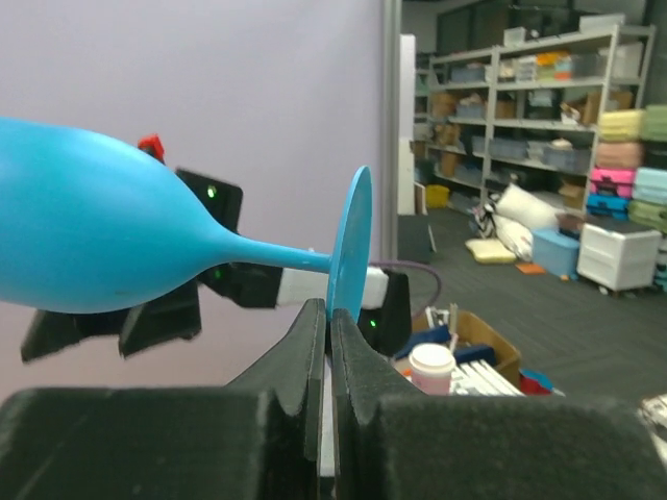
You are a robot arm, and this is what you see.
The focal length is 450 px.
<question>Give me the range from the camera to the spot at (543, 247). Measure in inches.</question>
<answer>154.4</answer>
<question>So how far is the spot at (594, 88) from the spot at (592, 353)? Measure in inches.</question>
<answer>102.1</answer>
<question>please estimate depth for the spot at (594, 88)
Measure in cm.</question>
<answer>400.8</answer>
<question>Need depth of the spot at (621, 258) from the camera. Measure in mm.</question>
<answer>3280</answer>
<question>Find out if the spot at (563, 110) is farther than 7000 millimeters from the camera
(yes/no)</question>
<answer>No</answer>
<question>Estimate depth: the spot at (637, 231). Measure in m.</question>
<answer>3.340</answer>
